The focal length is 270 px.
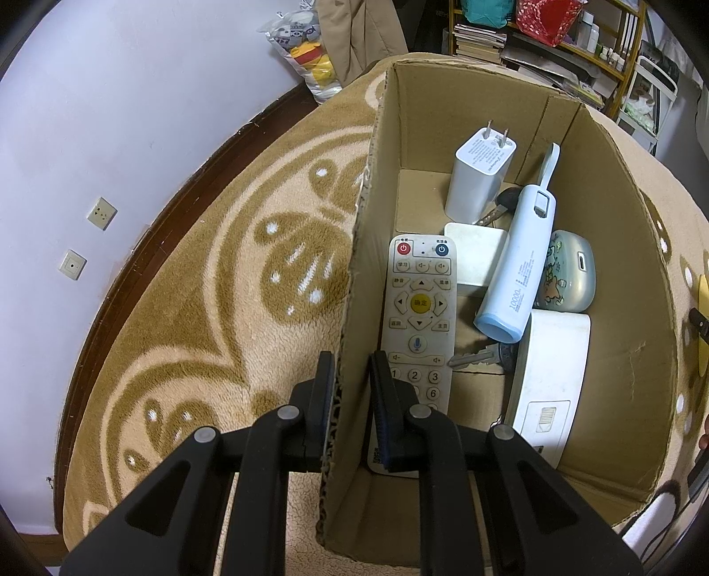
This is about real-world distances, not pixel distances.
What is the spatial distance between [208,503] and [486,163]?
20.2cm

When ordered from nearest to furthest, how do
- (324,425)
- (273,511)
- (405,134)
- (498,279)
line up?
(273,511) < (324,425) < (498,279) < (405,134)

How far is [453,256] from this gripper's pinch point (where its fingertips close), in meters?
0.086

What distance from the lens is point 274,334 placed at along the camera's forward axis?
20.0 cm

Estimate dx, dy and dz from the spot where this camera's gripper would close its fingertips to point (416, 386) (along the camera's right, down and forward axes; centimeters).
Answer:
(3.6, 1.8, 1.0)

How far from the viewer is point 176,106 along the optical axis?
0.616 metres

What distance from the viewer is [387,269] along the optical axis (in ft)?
0.526

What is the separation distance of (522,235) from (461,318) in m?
0.067

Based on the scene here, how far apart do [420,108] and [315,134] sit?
168 mm

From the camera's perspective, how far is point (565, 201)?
0.153 m

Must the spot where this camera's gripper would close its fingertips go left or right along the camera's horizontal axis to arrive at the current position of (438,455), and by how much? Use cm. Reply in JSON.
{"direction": "right", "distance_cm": 2.2}

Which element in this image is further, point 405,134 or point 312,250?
point 312,250

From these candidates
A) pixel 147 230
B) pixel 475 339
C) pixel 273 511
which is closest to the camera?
pixel 273 511

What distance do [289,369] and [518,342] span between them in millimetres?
153

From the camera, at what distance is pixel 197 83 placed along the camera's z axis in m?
0.617

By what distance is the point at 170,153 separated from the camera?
707mm

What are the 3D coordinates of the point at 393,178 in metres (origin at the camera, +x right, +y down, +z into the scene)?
(0.028, -0.072, 0.166)

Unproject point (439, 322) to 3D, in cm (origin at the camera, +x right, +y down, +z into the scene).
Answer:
(4.9, 1.8, 14.6)

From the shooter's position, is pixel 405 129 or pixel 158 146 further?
pixel 158 146

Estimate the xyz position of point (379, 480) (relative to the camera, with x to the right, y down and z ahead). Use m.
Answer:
(0.018, 0.119, 0.140)

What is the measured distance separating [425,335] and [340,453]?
0.286 ft

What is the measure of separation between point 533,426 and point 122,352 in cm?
37.5

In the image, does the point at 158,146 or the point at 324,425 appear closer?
the point at 324,425

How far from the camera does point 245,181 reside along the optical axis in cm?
27.5

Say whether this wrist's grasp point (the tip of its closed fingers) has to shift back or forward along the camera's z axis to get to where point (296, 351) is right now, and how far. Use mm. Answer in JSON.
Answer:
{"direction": "forward", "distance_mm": 60}

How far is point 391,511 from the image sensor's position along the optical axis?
13.0 centimetres

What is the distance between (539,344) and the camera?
12.7cm
